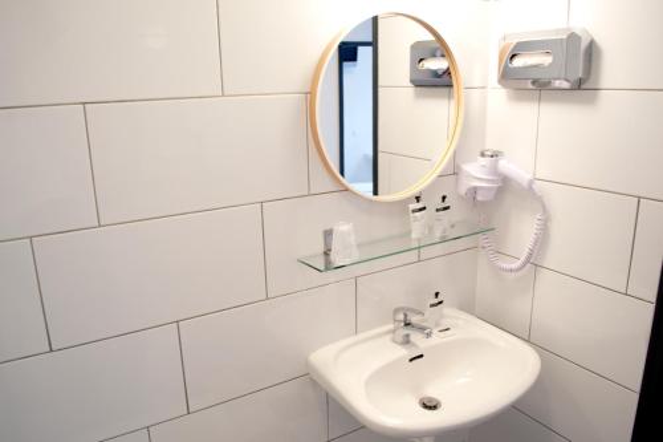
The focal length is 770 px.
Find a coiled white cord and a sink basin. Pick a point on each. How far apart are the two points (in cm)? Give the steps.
Coiled white cord: at (529, 247), depth: about 217.1 cm
Sink basin: at (427, 377), depth: about 219.0 cm
Difference across the image: about 46.8 cm
Depth difference = 219.0 - 217.1 = 1.9 cm
Distance = sqrt(difference across the image^2 + depth difference^2) = sqrt(46.8^2 + 1.9^2) = 46.8 cm
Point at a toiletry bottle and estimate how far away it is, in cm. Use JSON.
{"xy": [418, 218], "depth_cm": 212.2}
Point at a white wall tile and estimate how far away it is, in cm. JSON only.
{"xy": [149, 272], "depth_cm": 184.0}
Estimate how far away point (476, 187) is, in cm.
221.4
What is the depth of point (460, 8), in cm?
214.8
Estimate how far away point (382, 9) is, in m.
2.006
